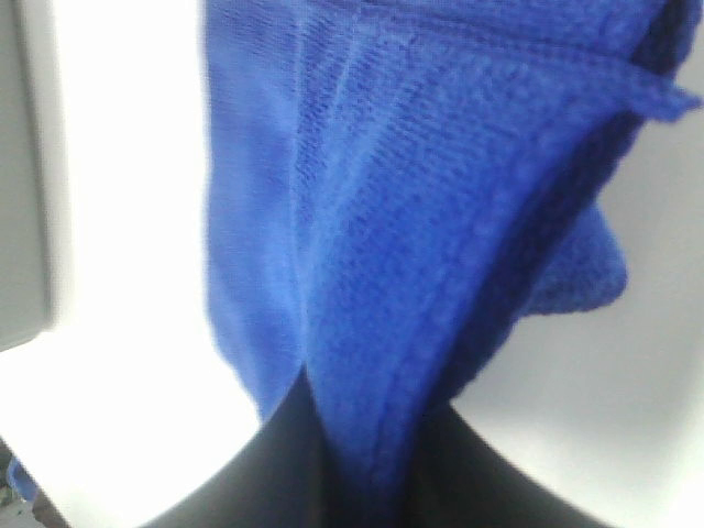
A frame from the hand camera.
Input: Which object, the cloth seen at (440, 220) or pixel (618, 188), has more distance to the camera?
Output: Pixel (618, 188)
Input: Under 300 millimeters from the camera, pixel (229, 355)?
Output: Yes
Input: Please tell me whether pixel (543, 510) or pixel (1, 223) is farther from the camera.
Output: Pixel (1, 223)
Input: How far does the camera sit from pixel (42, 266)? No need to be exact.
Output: Around 375 millimeters
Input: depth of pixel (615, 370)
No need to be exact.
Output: Around 149 millimeters
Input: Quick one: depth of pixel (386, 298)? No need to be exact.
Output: Around 84 millimeters
